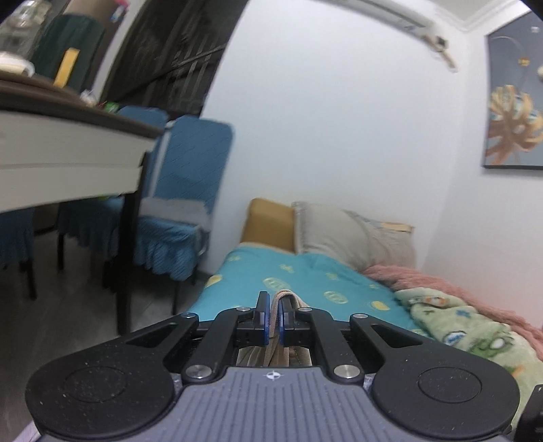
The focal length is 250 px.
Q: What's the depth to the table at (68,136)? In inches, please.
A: 12.9
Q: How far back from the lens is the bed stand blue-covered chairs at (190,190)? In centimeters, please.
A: 128.5
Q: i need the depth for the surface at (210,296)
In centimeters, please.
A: 60.2
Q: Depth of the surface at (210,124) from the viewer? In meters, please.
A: 1.235
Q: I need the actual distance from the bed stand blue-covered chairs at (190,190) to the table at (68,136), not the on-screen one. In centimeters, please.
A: 96.2
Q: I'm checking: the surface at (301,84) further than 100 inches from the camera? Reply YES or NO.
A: NO
